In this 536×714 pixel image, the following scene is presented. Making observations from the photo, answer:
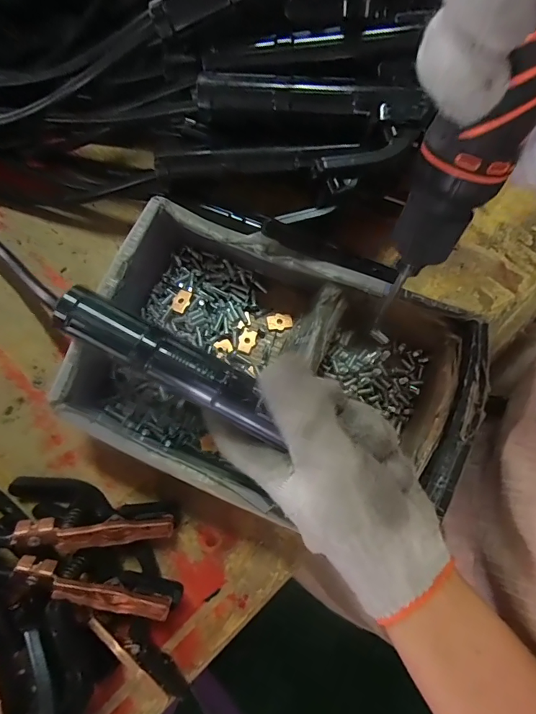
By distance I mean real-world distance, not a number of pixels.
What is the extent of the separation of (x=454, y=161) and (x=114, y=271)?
0.697 ft

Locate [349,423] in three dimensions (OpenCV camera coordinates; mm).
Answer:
(45, 37, 232)

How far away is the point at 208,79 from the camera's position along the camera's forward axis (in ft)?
0.91

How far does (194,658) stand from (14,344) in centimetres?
27.0

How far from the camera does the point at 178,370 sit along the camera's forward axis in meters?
0.24

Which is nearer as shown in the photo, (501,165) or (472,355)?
(501,165)

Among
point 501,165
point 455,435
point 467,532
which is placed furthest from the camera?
point 467,532

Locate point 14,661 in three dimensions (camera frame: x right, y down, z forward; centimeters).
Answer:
(-14.8, 17.7, 24.6)

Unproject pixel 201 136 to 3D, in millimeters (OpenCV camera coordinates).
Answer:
(-50, -166, 317)

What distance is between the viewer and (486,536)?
0.875ft

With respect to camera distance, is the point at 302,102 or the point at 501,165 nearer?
the point at 501,165

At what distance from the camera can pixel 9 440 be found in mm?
318

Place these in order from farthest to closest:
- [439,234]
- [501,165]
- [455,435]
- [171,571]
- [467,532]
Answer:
[467,532], [171,571], [455,435], [439,234], [501,165]

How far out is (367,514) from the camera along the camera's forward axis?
0.20 m

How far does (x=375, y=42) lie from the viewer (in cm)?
27.7

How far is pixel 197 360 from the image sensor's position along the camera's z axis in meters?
0.24

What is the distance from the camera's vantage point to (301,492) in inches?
8.51

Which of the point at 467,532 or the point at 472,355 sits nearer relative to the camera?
the point at 472,355

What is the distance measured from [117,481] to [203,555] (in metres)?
0.08

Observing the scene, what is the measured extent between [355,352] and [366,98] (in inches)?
6.89

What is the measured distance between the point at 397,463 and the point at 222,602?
16.1 cm

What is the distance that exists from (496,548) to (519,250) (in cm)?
24.9

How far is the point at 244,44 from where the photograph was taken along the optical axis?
0.28m
